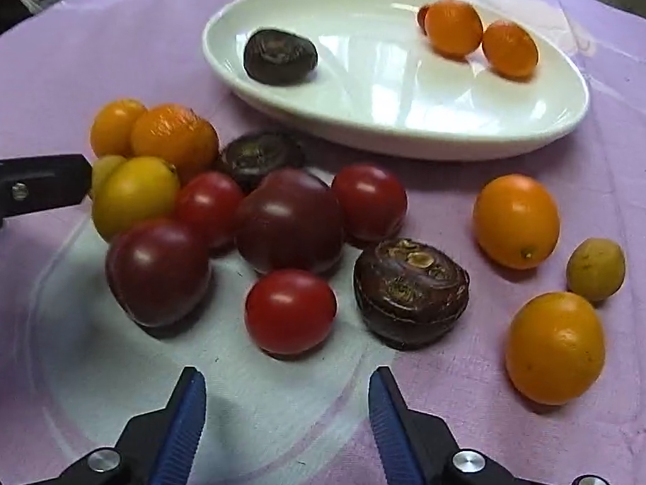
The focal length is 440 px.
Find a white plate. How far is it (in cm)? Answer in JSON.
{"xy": [378, 90], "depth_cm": 24.8}
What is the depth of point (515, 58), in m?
0.248
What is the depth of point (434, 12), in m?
0.261
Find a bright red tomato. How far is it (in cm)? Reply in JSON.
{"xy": [209, 202], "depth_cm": 16.7}
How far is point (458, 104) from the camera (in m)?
0.239
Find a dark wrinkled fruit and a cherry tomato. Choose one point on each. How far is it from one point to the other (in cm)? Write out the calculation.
Dark wrinkled fruit: pixel (413, 292), depth ~ 13.9 cm
Cherry tomato: pixel (291, 308), depth ~ 13.7 cm
Offset across the image ~ 4.0 cm
Depth offset = 13.9 - 13.7 = 0.2 cm
Total distance = sqrt(offset across the image**2 + depth offset**2) = sqrt(4.0**2 + 0.2**2) = 4.0 cm
